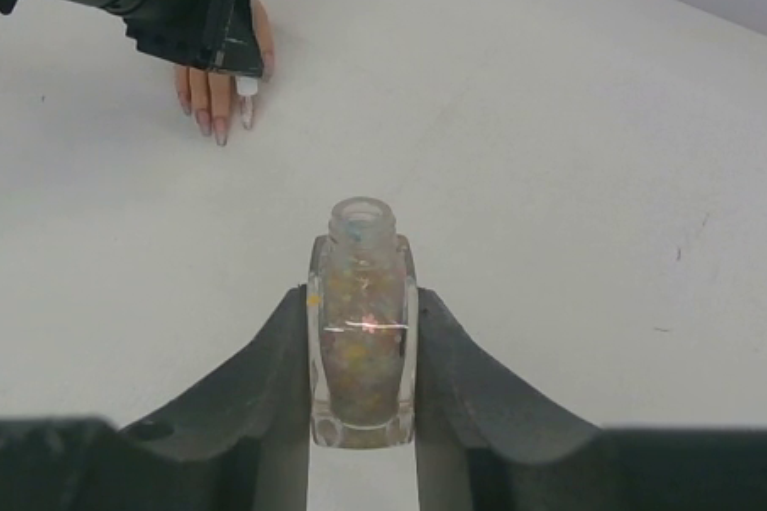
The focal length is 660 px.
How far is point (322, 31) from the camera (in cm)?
61.0
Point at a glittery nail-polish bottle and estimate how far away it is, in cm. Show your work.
Pixel: (363, 290)
Edges: (363, 198), (363, 447)
Size in the image = 447 - 198 = 249 px
Physical size ≈ 4.7 cm
Distance = focal length * physical size / size in the image = 660 * 4.7 / 249 = 12.5 cm
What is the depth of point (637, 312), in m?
0.476
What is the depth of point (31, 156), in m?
0.524
